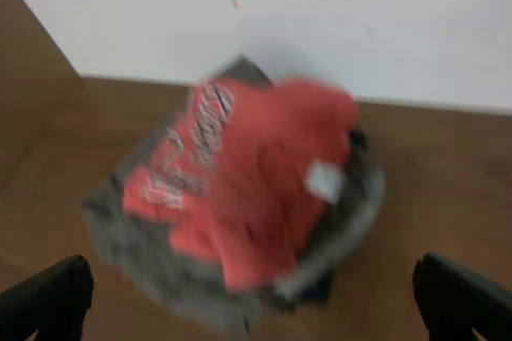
camera-to-small white tag distance: 37 cm.
the small white tag_width: 4 cm.
